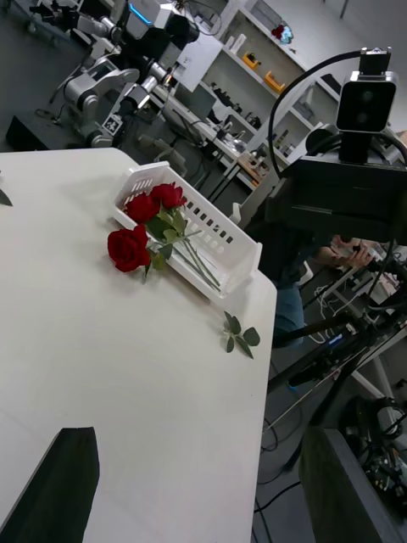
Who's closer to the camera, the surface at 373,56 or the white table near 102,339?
the surface at 373,56
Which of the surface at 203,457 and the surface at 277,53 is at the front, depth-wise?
the surface at 203,457
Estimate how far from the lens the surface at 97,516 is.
33.5 cm
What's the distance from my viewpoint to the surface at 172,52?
195.6 cm
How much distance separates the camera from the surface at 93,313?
52.6 cm
